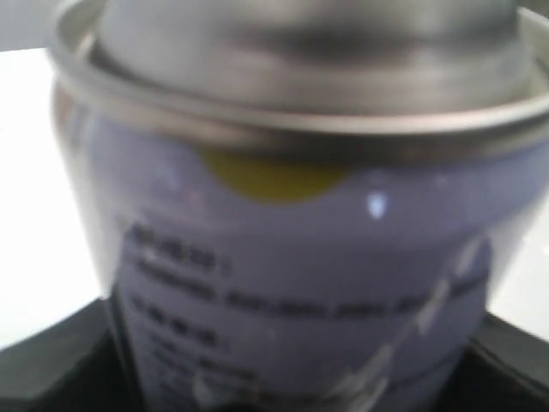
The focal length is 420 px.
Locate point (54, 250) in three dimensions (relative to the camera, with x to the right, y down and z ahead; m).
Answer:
(-0.111, 0.032, 0.216)

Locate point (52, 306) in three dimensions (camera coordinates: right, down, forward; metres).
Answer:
(-0.098, 0.054, 0.191)

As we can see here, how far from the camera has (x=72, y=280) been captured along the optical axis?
203mm

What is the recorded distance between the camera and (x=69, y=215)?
0.775ft

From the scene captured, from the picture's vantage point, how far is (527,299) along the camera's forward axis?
0.235 m

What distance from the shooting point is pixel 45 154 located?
0.277 metres

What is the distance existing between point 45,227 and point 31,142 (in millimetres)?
89

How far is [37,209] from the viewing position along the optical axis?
23.6 cm

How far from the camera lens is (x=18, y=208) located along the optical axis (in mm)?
236

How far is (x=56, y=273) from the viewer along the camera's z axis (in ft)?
0.673

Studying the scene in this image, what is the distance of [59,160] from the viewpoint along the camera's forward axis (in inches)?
10.82
